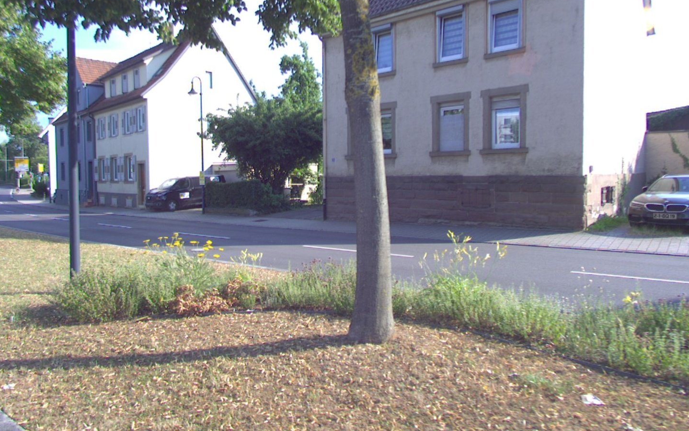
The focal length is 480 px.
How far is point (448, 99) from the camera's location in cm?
1560

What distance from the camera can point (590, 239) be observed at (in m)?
12.6

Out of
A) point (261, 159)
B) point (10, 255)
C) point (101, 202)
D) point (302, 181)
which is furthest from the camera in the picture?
point (101, 202)

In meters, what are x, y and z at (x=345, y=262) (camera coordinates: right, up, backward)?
(0.01, -0.89, -9.35)

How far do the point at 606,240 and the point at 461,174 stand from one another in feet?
14.8

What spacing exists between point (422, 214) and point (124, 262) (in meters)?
10.3

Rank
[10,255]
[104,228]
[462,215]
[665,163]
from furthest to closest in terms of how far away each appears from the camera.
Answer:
[665,163] → [104,228] → [462,215] → [10,255]

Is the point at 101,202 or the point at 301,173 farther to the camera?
the point at 101,202

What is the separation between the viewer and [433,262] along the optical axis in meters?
9.43

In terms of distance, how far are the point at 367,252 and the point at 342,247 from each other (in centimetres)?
102

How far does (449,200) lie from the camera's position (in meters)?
15.8

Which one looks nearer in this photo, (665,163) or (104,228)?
(104,228)

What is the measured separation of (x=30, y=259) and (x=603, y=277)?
10.4 m

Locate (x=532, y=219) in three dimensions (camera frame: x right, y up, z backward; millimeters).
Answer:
(5320, -82, -14317)

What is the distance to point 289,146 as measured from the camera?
2382 cm

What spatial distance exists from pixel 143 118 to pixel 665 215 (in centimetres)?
2609

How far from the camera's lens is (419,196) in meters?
16.5

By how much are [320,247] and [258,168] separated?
12.7 metres

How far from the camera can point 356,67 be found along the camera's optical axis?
12.3ft

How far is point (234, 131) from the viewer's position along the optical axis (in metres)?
22.8

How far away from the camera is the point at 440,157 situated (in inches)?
628

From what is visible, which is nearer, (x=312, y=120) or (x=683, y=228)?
(x=683, y=228)

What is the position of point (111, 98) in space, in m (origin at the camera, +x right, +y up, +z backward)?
(-17.20, 8.41, -33.39)
